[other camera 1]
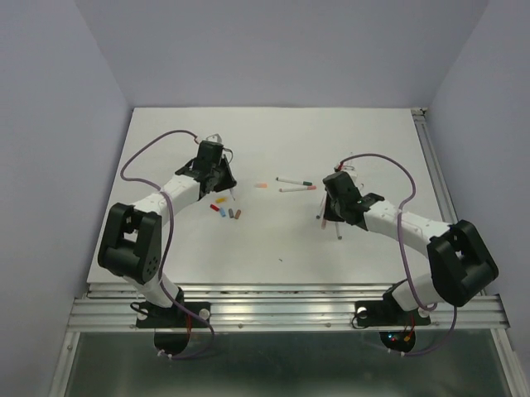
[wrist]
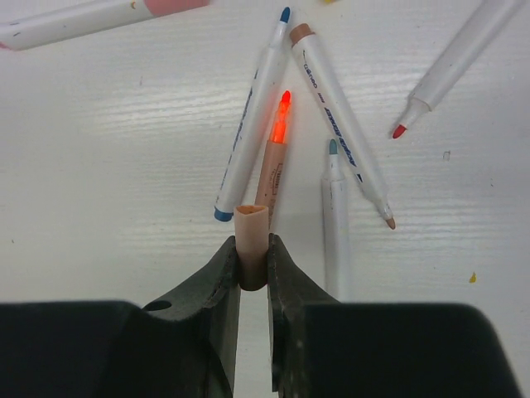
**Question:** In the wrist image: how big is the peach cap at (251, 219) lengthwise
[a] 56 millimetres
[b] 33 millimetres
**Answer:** b

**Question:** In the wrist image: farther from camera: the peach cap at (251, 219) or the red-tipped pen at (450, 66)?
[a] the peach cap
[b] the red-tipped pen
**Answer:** b

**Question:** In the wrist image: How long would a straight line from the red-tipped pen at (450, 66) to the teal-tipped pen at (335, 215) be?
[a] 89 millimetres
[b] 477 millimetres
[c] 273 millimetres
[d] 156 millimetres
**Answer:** a

